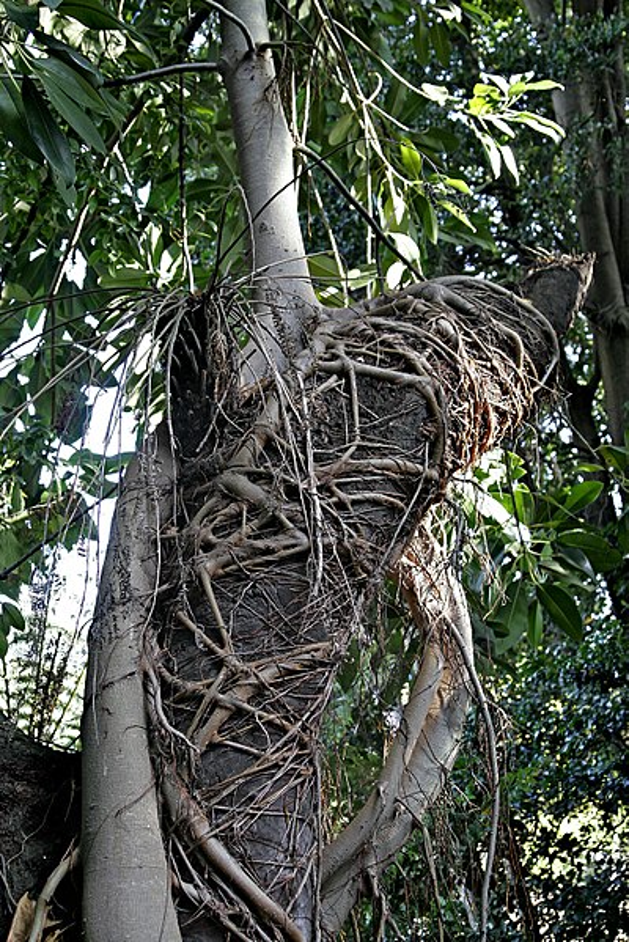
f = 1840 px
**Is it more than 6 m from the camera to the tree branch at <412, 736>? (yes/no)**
No.

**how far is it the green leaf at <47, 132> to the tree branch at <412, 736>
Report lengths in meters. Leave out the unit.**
1.53

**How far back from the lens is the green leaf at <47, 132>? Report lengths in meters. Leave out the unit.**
3.94

